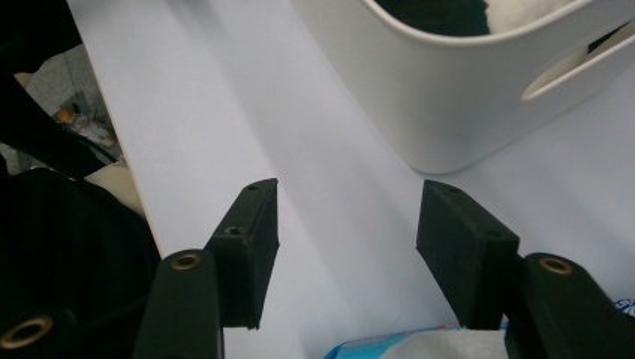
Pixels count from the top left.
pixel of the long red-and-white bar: not visible
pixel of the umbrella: umbrella not found
true distance the point at (x=283, y=238) to the bin at (x=450, y=96): 16.0 cm
